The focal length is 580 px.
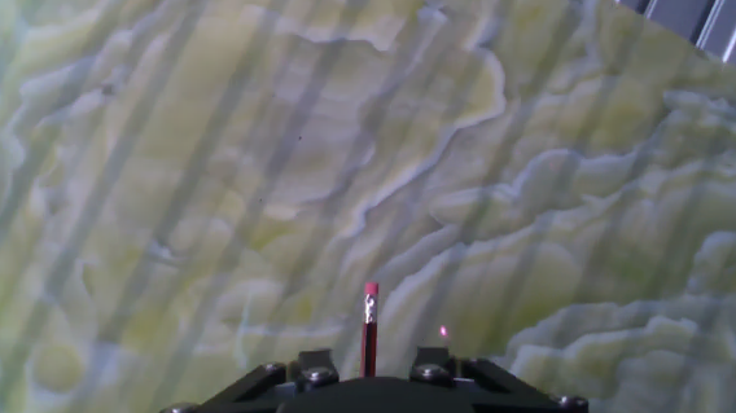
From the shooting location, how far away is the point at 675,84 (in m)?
0.351

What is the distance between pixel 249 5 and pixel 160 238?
14.1cm

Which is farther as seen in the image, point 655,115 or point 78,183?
point 655,115

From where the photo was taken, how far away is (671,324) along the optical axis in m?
0.350

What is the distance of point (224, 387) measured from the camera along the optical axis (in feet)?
1.093

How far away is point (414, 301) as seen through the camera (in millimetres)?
340

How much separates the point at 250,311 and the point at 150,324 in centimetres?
5.4

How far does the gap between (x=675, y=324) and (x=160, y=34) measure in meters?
0.345

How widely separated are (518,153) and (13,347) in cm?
30.2

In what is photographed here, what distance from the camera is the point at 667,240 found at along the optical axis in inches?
13.78

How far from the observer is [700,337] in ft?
1.154

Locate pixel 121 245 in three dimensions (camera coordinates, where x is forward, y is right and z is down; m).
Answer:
(0.329, -0.136, 0.021)

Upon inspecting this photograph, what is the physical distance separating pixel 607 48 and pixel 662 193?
94 millimetres

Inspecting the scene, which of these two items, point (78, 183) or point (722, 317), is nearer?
point (78, 183)

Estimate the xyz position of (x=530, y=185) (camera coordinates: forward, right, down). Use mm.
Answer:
(344, 96, -12)

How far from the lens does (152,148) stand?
0.330 meters

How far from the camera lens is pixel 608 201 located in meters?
0.347

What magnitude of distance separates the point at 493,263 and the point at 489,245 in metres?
0.011

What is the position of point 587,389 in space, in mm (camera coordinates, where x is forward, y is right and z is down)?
(347, 130, 108)

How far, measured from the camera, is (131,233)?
32.9cm
